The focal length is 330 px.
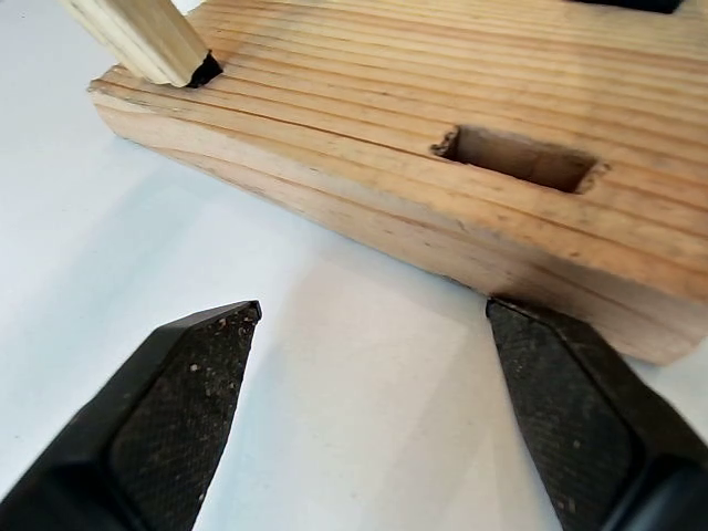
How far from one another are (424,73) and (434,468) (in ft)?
0.384

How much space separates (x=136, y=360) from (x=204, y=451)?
0.077ft

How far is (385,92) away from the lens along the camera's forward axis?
108 mm

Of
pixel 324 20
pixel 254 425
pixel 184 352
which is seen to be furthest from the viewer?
pixel 324 20

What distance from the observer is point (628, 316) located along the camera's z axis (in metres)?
0.072

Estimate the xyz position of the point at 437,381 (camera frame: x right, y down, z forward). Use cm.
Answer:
(2.1, 2.6, 9.4)

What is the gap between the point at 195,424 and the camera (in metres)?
0.066

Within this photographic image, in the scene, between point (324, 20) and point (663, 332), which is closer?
point (663, 332)

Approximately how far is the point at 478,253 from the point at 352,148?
4.7 centimetres

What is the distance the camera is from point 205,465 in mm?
68

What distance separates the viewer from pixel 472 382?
0.092m

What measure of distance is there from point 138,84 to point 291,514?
18.0 cm

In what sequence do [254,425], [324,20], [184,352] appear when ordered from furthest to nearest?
[324,20]
[254,425]
[184,352]

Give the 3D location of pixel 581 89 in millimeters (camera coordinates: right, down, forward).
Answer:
(59, -54, 91)

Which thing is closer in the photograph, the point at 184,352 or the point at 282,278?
the point at 184,352

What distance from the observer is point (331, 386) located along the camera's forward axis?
0.323 feet

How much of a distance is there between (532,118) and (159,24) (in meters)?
0.132

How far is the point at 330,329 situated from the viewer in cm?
10.7

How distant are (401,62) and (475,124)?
4.4 cm

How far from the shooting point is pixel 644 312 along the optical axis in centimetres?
6.9

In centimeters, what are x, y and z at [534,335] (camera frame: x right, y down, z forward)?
(3.5, 1.0, 6.9)

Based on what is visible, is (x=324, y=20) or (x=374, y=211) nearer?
(x=374, y=211)

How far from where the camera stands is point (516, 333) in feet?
0.254
